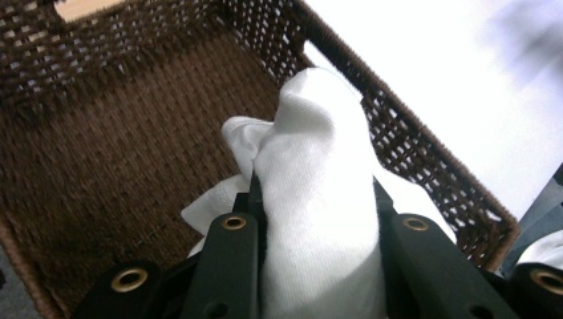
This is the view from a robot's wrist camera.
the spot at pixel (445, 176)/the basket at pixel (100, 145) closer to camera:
the spot at pixel (445, 176)
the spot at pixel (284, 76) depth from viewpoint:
0.331 m
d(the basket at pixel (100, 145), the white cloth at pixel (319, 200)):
0.290 m
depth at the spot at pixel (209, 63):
0.343 m
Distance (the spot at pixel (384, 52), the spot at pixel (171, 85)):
0.299 m
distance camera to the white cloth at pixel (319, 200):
0.078 m
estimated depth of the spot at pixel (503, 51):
0.460 m
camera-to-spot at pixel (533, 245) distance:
0.369 m
